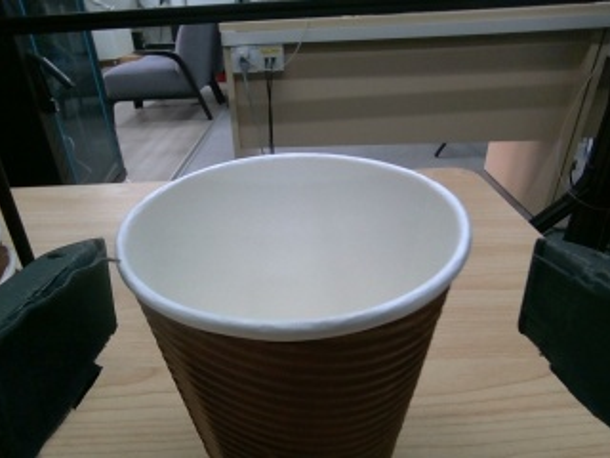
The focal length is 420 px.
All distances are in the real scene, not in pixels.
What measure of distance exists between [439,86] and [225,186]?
144.6 centimetres

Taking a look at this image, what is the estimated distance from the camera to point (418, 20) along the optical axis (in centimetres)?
130.4

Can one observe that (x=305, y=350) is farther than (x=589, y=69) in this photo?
No

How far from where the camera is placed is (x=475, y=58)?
4.521ft

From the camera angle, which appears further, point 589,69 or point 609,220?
point 589,69

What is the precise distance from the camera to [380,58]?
4.481 feet

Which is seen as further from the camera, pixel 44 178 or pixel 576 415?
pixel 44 178

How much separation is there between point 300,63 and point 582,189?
909 mm

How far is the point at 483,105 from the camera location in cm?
145.4

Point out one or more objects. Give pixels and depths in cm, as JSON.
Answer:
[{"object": "cup", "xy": [298, 287], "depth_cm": 15.2}]

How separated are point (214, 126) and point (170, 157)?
0.611 metres

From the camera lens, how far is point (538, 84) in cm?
142.2

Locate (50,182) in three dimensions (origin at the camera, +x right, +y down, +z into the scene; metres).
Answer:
(-0.863, -0.158, 1.348)

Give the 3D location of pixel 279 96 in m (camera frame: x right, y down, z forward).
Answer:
(-0.089, -0.450, 1.404)

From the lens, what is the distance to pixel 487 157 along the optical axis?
6.855 ft

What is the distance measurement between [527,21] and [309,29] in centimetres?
66.7

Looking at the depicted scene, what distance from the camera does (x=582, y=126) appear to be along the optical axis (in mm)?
1447

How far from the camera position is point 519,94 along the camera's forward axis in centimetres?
143.7
